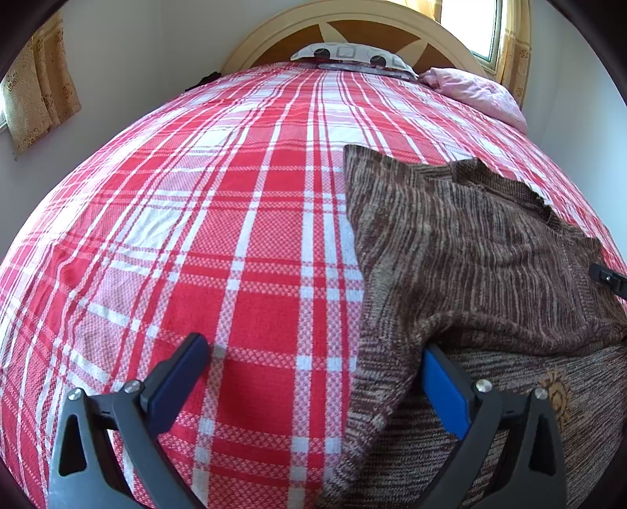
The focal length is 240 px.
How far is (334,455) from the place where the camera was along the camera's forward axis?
0.07 meters

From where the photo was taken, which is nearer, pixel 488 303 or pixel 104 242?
pixel 488 303

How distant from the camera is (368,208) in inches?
5.91

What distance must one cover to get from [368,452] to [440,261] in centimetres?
10.8

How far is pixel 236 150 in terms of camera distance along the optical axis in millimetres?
229

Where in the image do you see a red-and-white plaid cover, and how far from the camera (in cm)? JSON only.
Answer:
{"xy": [243, 243], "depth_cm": 14.6}

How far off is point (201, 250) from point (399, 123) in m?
0.35

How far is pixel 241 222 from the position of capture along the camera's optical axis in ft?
0.52

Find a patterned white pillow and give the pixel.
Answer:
(348, 53)

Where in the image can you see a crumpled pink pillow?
[477, 91]

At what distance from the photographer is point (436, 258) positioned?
4.95 inches

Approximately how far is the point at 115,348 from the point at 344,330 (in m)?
0.13

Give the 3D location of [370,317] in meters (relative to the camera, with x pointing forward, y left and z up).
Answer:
(0.105, -0.029, -0.023)

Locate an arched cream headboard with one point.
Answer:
(352, 23)

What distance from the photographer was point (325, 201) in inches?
6.76

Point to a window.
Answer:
(470, 27)

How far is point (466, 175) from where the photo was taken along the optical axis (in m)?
0.19

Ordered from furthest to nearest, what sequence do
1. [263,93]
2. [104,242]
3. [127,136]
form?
[263,93], [127,136], [104,242]

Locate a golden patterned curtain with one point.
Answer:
(39, 90)

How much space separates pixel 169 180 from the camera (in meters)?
0.20

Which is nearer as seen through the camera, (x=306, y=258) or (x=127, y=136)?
(x=306, y=258)

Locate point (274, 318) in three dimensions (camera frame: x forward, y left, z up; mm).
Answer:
(115, 15, -25)

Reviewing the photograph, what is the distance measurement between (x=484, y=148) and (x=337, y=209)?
391mm
